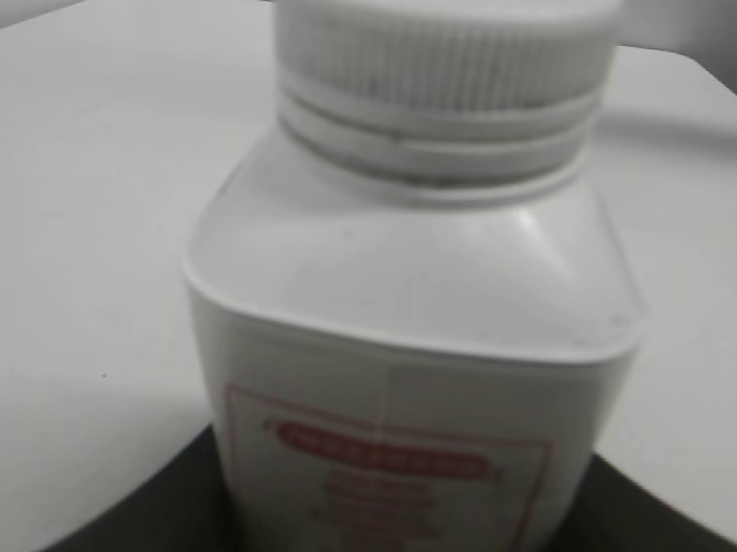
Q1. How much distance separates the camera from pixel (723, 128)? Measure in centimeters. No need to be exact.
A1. Close to 38 cm.

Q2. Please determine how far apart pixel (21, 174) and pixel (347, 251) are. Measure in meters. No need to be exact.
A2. Roughly 0.16 m.

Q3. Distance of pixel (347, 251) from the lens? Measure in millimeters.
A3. It's about 218 mm away.

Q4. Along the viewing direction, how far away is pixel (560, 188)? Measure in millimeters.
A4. That's 297 mm.

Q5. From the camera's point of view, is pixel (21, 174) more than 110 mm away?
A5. Yes.

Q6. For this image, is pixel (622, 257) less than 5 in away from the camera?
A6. No.

